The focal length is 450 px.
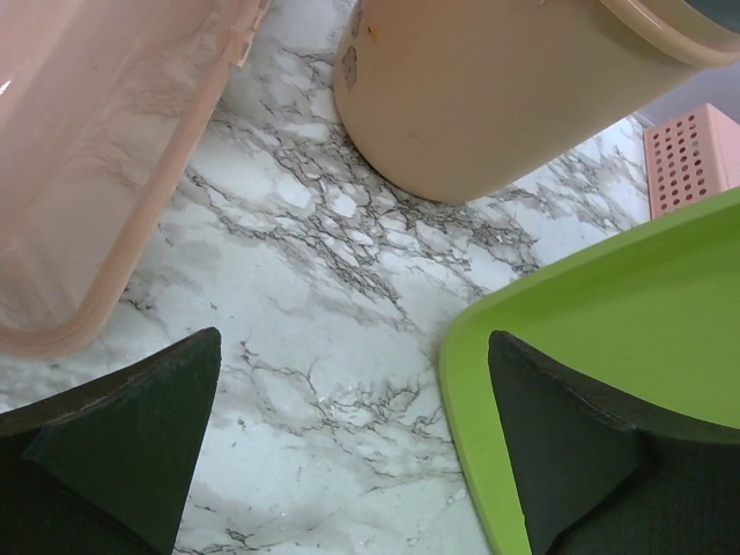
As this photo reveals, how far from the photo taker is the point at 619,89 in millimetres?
263

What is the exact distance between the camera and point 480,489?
35.7 cm

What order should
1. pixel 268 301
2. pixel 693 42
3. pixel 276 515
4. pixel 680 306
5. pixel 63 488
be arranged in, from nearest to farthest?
1. pixel 63 488
2. pixel 693 42
3. pixel 680 306
4. pixel 276 515
5. pixel 268 301

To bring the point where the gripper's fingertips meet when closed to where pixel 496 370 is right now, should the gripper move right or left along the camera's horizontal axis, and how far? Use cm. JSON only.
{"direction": "right", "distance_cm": 4.5}

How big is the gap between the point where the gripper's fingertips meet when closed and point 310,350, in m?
0.198

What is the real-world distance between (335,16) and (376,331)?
1.034ft

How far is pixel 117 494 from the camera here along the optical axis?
0.089m

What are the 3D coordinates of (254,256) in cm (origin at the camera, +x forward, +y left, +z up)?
(34.1, 8.9, 2.0)

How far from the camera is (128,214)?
203 millimetres

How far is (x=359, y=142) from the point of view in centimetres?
39.5

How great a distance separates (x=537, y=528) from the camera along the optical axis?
0.106 meters

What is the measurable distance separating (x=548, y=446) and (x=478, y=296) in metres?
0.336

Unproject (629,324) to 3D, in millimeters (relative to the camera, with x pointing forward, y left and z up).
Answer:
(264, -150, -24)

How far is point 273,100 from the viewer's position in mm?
386

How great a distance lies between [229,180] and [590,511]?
1.080 ft

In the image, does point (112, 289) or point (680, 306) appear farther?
point (680, 306)

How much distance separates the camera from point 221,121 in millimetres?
359

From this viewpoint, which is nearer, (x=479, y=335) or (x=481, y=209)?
(x=479, y=335)

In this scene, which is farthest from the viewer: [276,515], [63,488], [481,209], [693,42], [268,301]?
[481,209]

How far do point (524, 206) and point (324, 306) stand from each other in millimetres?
266

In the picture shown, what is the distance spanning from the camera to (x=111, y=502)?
8.8 cm

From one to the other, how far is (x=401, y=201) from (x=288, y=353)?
0.580ft

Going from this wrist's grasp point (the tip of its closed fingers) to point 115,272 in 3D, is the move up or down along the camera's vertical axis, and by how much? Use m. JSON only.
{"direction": "up", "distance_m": 0.024}

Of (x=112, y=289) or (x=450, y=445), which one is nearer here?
(x=112, y=289)

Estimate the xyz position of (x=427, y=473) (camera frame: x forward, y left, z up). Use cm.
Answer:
(35.5, -4.2, -15.0)

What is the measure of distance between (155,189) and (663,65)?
271 mm

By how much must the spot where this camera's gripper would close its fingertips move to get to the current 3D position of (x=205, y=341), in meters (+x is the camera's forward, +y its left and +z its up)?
(-0.013, 0.044, 0.001)
